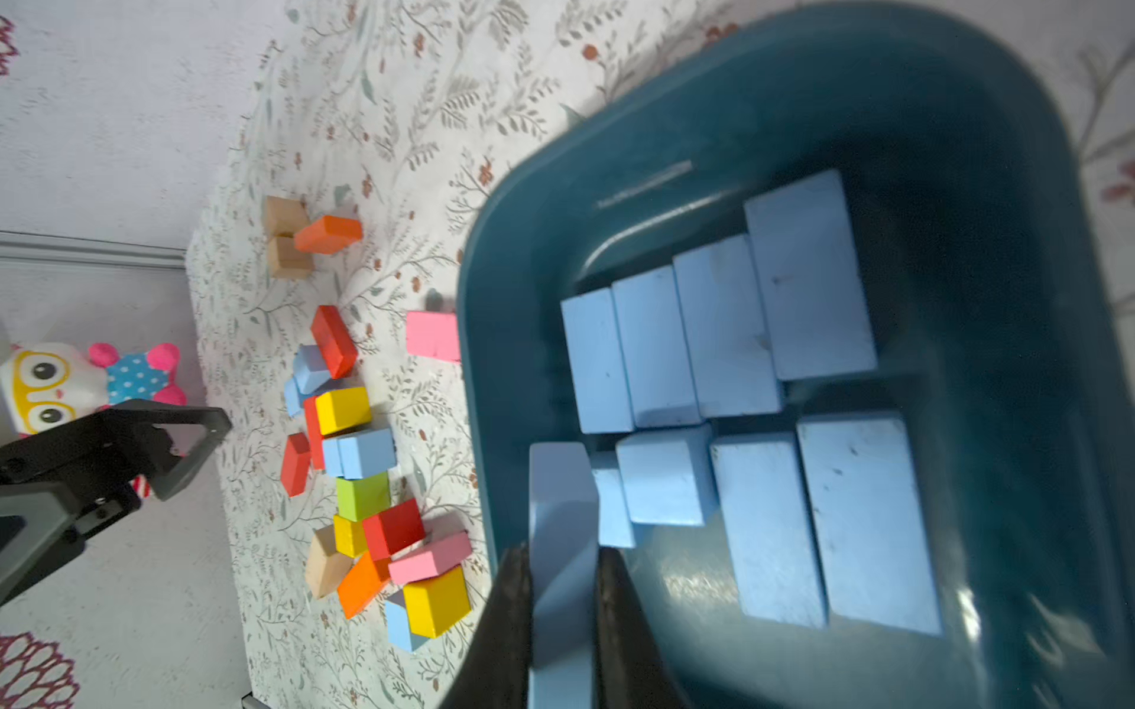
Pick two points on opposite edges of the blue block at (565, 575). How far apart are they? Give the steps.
Actual span: about 1.4 cm
Endpoints: (531, 575), (596, 575)
Span in pixels = 596 - 531 = 65 px
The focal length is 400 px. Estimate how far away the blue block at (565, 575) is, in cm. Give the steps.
Depth = focal length * actual span / span in pixels = 400 * 1.4 / 65 = 8.6 cm
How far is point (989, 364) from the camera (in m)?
0.105
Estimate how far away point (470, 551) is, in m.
0.272
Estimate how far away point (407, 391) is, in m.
0.309
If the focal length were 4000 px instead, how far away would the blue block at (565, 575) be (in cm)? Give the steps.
Depth = focal length * actual span / span in pixels = 4000 * 1.4 / 65 = 86.2 cm
